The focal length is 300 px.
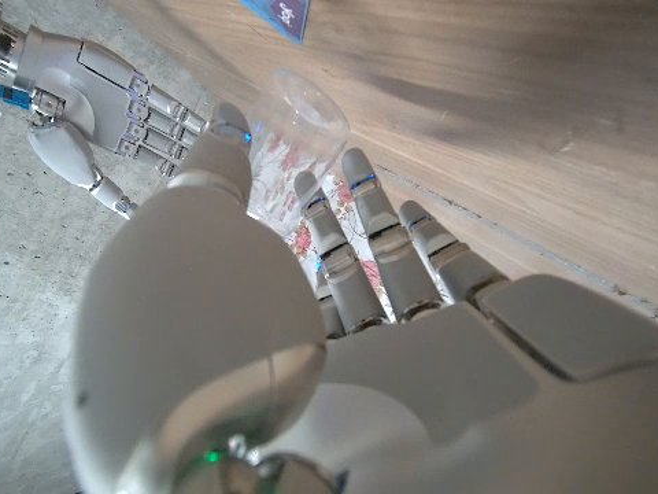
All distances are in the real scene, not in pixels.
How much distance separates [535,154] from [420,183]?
0.576 ft

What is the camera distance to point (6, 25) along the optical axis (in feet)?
0.74

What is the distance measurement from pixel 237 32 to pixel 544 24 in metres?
0.25

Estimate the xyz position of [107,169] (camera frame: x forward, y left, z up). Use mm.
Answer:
(720, 552, 176)

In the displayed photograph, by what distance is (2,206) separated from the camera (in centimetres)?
60.8

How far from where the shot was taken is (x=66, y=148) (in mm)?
272

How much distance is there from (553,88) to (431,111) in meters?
0.07

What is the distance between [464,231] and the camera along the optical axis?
1.342ft

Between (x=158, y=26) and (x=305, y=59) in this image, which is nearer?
(x=305, y=59)

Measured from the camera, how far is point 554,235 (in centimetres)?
23.3

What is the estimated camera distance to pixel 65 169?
278 millimetres

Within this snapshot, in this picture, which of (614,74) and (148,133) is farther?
(148,133)

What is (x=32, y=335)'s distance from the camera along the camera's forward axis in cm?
77.1

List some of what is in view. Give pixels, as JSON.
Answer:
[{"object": "bottle", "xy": [292, 115]}]

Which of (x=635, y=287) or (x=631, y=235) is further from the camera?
(x=635, y=287)

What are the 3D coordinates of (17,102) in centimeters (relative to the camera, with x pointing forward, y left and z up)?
(24.8, 27.3, 11.6)

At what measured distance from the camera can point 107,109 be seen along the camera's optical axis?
1.000 feet

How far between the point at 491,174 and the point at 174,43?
53.9 cm
